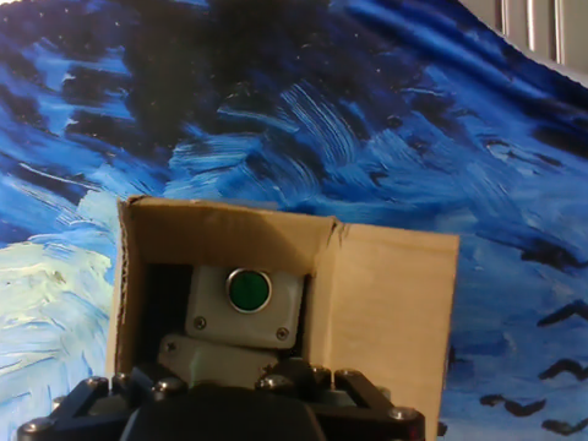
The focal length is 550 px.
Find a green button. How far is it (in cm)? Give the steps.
Location: (248, 282)
Opposite edges: (228, 290), (270, 290)
Size in the image = 270 - 228 = 42 px
Real size ≈ 2.6 cm
Depth = focal length * real size / size in the image = 550 * 2.6 / 42 = 34.0 cm
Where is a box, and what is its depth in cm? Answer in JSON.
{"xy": [381, 270], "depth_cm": 27.8}
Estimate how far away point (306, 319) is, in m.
0.34
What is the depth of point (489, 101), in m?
0.41
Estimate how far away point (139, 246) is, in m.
0.33
